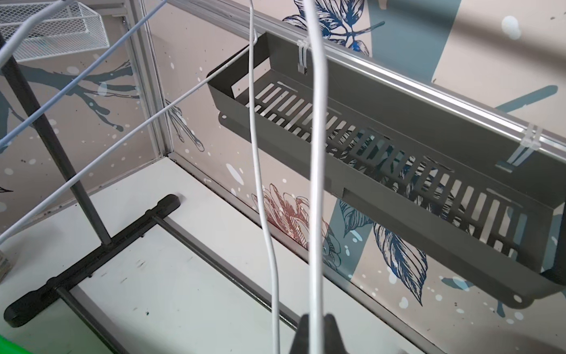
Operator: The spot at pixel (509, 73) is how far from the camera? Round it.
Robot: Around 27 centimetres.
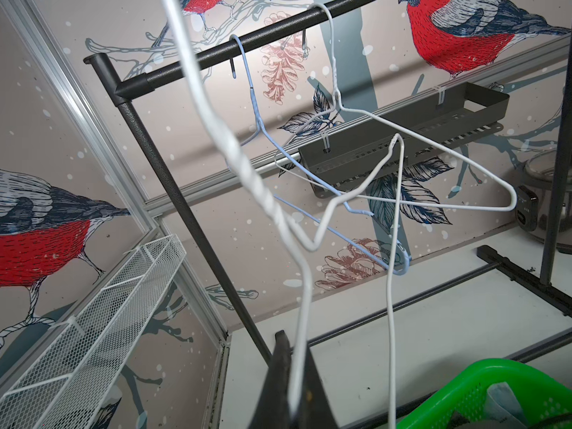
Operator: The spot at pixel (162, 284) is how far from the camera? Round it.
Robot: Around 46 centimetres.
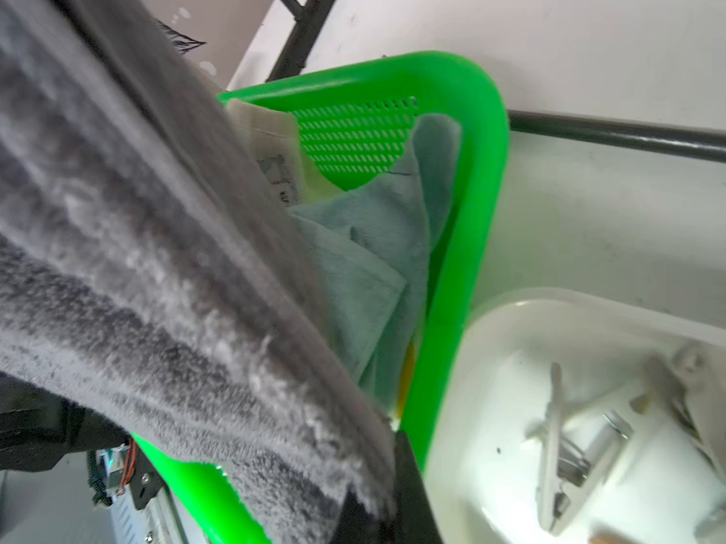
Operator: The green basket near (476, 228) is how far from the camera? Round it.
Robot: Around 13 centimetres.
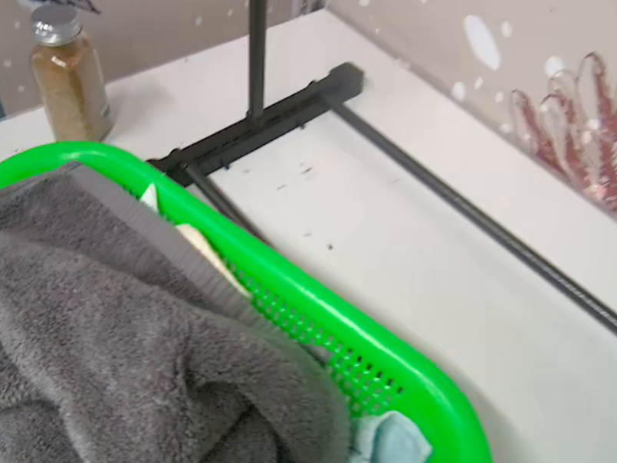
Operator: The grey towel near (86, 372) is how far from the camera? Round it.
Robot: Around 20 centimetres.
